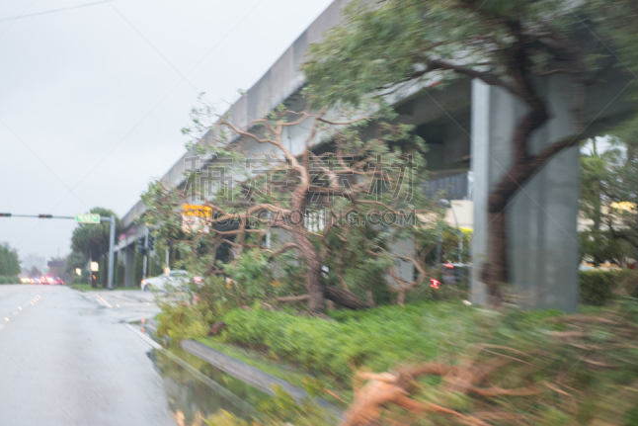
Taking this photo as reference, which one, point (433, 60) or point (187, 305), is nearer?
point (433, 60)

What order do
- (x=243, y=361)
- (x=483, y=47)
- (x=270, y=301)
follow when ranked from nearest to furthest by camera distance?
1. (x=483, y=47)
2. (x=243, y=361)
3. (x=270, y=301)

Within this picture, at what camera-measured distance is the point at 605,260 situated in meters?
23.2

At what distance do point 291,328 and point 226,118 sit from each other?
18.3 ft

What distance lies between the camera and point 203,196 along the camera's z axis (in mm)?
13451

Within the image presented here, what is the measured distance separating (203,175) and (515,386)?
10656 mm

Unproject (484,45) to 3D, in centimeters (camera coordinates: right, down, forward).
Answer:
(216, -218, 803)

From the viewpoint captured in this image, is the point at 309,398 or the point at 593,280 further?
the point at 593,280

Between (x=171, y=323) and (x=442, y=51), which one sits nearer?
(x=442, y=51)

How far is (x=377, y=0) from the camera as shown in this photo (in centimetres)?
808

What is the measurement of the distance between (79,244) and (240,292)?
49.1 metres

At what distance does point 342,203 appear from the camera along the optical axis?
1255 centimetres

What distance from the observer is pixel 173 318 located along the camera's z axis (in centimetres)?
1419

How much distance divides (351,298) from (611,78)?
20.1 ft

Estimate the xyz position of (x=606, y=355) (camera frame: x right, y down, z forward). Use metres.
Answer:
(2.07, 1.02, 4.54)

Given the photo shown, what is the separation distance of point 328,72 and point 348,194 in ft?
12.8

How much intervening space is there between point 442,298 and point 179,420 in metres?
7.50

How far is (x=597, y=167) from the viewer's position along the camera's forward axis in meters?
19.4

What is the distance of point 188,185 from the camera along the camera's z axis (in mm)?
13812

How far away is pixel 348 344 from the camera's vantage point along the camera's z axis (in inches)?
297

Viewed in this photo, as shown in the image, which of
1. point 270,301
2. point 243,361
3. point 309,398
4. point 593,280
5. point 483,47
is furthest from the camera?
point 593,280

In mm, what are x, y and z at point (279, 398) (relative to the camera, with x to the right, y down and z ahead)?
(-366, 1731, 5790)

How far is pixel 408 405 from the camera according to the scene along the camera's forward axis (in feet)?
15.3
